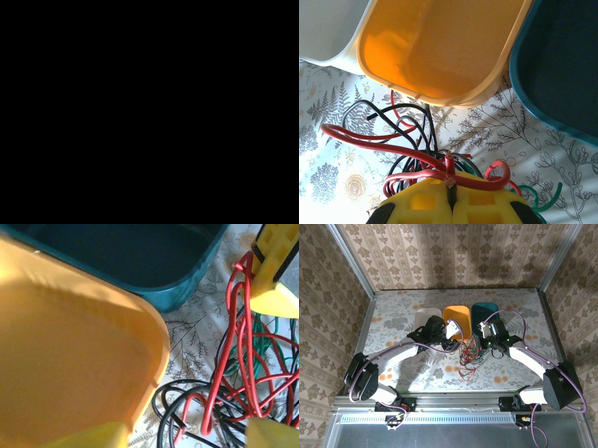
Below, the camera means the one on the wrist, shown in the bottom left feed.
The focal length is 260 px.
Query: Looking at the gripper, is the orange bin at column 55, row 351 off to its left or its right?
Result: Left
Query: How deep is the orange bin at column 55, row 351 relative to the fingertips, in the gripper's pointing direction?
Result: 15 centimetres
